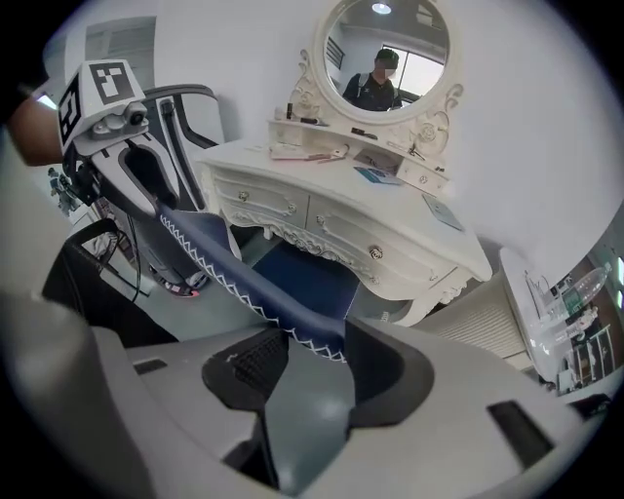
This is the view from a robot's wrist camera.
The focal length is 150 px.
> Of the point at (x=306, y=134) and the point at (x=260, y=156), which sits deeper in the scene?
point at (x=306, y=134)
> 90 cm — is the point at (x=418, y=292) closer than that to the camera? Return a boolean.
True
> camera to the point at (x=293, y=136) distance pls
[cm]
50.2
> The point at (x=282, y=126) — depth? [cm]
48.6
